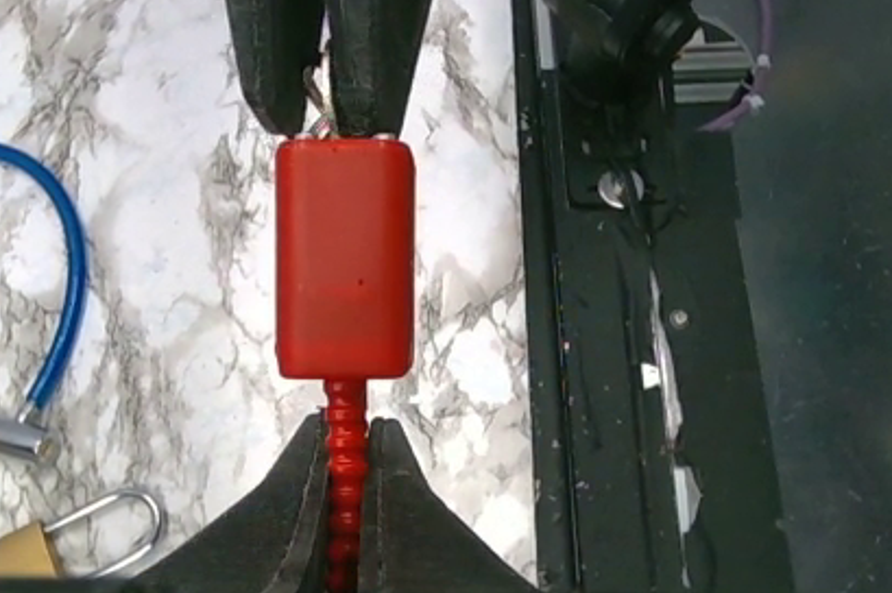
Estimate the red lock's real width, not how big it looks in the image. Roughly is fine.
17 mm wide.
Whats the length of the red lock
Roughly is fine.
Probably 30 mm.
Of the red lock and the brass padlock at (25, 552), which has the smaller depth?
Closer: the red lock
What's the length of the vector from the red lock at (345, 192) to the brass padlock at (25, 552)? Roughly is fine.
Around 482 mm.
